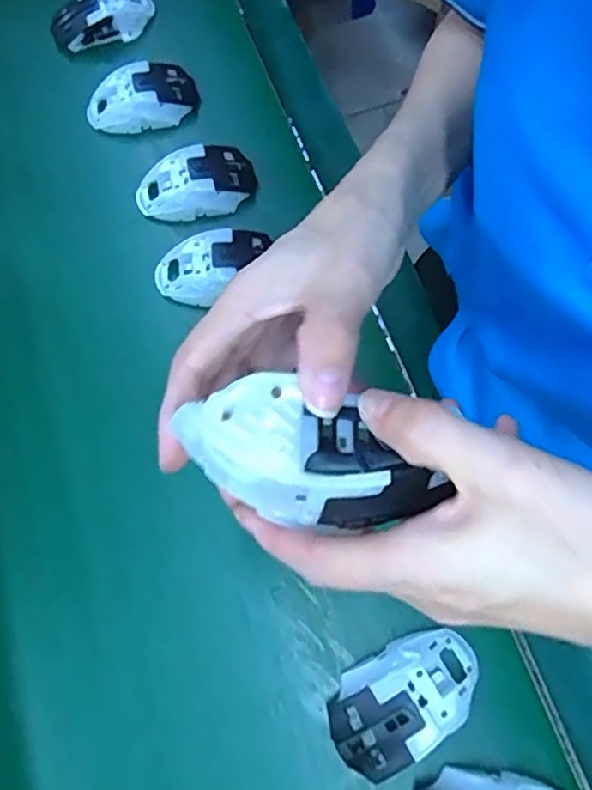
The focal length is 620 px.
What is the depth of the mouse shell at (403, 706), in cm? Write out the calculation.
Edge pixels: (335, 746), (476, 656)
Actual size: about 12.2 cm
Apparent size = sqrt((476 - 335)^2 + (746 - 656)^2) = 167 px
Depth = focal length * actual size / apparent size = 620 * 12.2 / 167 = 45.3 cm
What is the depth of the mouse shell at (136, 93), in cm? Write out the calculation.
Edge pixels: (86, 109), (196, 87)
Actual size: about 11.9 cm
Apparent size = sqrt((196 - 86)^2 + (109 - 87)^2) = 112 px
Depth = focal length * actual size / apparent size = 620 * 11.9 / 112 = 65.9 cm
